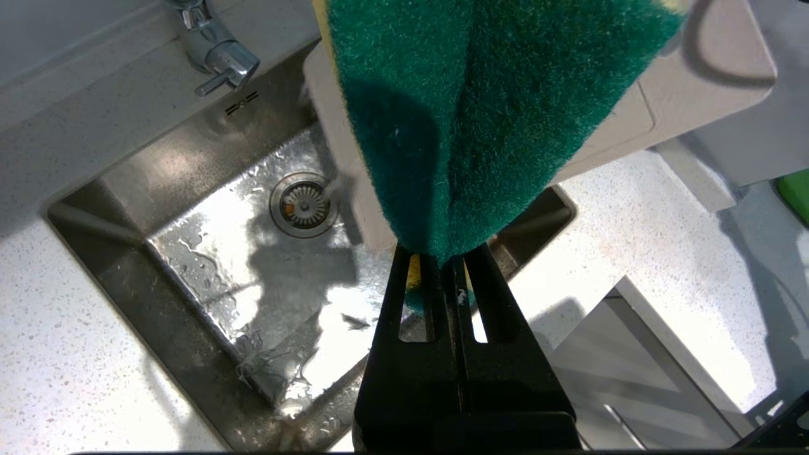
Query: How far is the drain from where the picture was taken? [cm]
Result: 72.6cm
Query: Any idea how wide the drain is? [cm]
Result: 10.4cm
